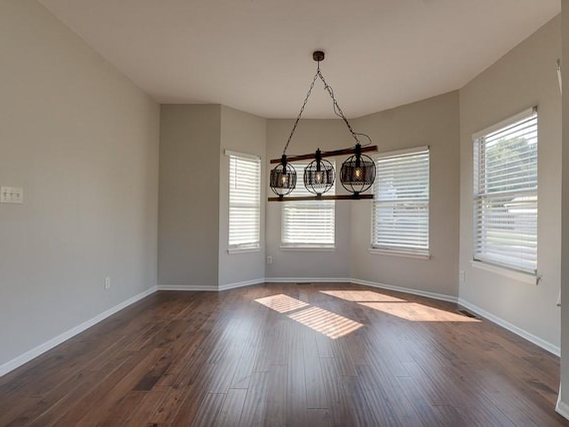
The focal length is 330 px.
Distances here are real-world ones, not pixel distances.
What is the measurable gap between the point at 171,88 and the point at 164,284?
9.06 feet

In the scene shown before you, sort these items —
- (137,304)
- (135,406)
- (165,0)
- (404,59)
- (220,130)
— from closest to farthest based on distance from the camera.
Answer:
(135,406)
(165,0)
(404,59)
(137,304)
(220,130)

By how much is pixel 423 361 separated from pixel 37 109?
11.9ft

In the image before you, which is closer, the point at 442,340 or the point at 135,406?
the point at 135,406

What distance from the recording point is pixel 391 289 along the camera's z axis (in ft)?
16.1

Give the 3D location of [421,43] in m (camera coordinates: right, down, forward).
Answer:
(1.31, -1.63, 3.10)

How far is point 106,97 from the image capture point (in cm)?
359

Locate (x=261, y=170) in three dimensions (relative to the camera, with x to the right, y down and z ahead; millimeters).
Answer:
(-375, -712, 5372)

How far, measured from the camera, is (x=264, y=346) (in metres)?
2.84

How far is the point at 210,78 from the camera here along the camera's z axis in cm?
396

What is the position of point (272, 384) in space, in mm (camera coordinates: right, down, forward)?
(-80, 1154, 2211)

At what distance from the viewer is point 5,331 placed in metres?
2.36

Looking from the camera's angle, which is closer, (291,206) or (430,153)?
(430,153)

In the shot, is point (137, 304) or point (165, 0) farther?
point (137, 304)

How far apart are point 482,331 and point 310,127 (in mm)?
3773

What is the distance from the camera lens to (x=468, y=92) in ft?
13.1

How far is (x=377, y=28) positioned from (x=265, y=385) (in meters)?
3.02

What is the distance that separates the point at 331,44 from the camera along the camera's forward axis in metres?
3.15

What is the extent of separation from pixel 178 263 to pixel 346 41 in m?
3.66

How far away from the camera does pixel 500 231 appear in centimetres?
343

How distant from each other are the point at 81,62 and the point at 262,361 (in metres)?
3.21

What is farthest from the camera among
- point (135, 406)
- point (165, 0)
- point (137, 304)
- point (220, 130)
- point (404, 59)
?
point (220, 130)

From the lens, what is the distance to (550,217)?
109 inches
